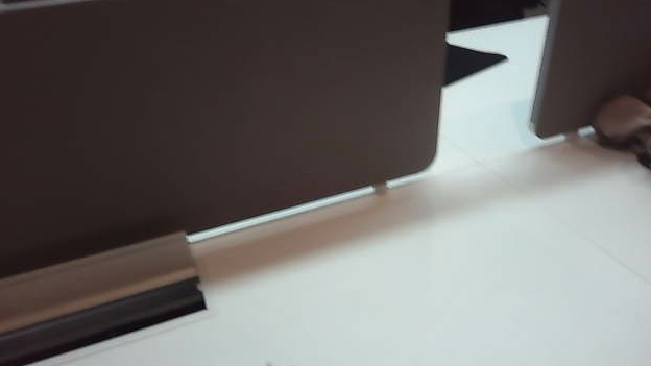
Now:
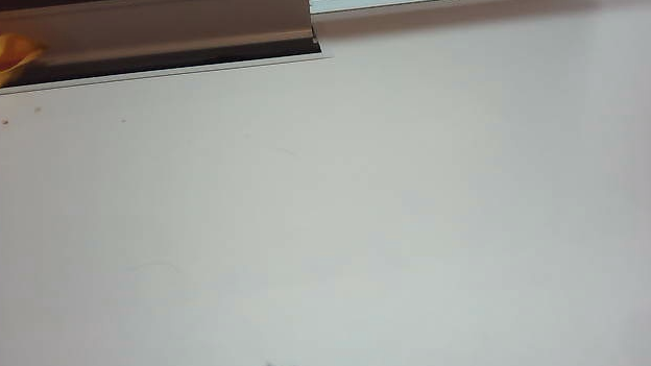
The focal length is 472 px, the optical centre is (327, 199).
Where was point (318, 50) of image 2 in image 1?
[203, 305]
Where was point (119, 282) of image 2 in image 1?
out of view
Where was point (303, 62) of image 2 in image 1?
[192, 323]
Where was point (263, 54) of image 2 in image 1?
[152, 316]
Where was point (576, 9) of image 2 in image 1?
[416, 221]
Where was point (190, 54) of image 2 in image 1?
[79, 324]
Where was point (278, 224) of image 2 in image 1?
out of view
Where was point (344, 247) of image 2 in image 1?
out of view
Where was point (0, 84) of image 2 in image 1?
out of view
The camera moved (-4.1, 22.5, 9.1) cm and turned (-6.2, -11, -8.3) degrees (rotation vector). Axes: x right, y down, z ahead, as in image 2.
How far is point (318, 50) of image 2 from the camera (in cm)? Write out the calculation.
In image 1: (203, 305)
Lens distortion: small
Corrected for the turn = (203, 305) rotated by (6.2, 11, 8.3) degrees = (288, 238)
Shift in y = 238 - 50 = 188 px
Pixels from centre = 238 - 199 = 39 px
Depth = (focal length * move down - pixels from centre * move ahead) / shift = (472 * 22.5 - 39 * 9.1) / 188 = (10620 - 354.9) / 188 = 10265.1 / 188 = 54.6 cm
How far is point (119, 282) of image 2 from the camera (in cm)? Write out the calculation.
In image 1: out of view, so can't triangulate
Depth: about 28.1 cm
